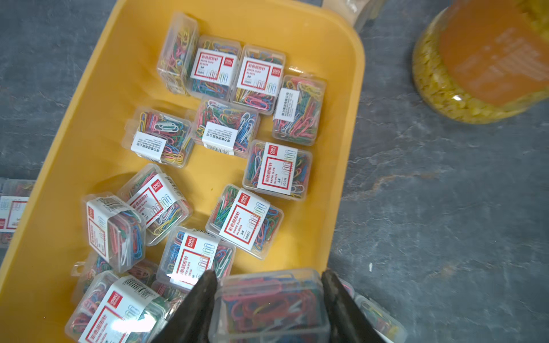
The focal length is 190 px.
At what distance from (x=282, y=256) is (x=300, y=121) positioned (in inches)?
5.58

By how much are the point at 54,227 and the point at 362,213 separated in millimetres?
312

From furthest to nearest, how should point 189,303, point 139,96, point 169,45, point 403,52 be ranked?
point 403,52, point 139,96, point 169,45, point 189,303

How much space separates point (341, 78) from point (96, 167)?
27.0cm

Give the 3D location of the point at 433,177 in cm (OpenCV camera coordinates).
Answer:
(19.7, 0.7, 22.9)

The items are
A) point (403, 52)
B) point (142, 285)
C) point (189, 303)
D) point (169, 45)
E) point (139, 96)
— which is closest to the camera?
point (189, 303)

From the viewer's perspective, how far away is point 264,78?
0.220 metres

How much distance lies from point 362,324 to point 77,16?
0.445 metres

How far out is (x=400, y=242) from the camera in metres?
0.219

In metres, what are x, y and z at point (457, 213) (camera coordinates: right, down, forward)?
(0.219, 0.046, 0.222)

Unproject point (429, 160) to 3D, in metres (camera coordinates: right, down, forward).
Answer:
(0.195, -0.012, 0.232)

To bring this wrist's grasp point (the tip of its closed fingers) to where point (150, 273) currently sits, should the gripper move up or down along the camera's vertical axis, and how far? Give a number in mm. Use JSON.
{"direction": "down", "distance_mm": 48}

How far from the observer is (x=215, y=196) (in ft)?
0.733

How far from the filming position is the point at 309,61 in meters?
0.227

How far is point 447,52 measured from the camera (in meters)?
0.195

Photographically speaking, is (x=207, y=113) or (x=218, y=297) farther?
(x=207, y=113)

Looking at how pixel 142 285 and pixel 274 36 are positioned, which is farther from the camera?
pixel 274 36

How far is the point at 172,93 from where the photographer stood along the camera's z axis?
242 millimetres

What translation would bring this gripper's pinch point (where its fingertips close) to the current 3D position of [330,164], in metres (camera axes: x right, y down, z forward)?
(0.055, -0.056, 0.078)

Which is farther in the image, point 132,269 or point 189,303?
point 132,269

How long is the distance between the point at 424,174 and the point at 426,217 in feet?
0.154

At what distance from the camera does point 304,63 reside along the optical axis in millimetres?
230

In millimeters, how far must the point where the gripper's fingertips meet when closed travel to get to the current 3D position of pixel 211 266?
116

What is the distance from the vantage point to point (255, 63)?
22.2 centimetres

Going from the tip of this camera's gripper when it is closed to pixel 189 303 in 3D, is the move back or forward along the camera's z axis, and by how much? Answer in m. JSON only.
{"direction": "back", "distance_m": 0.023}

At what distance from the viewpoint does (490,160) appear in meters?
0.230
